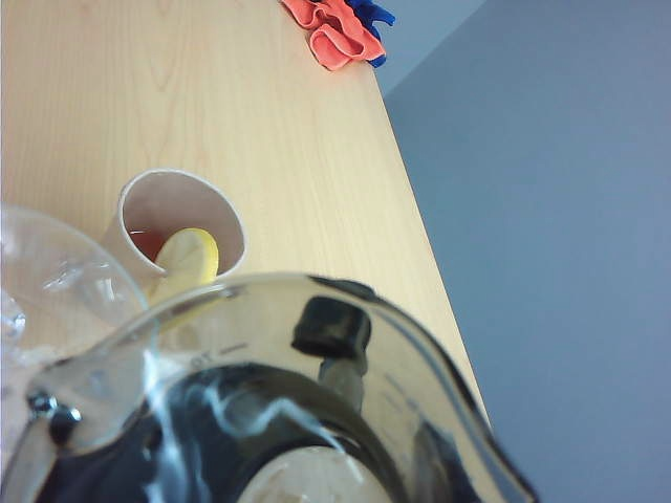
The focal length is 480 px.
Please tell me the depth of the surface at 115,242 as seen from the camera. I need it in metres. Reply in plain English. It's about 0.252 m away.
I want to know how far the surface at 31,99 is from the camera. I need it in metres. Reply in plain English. It's 0.353 m away.
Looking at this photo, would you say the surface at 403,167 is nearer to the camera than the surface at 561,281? Yes.
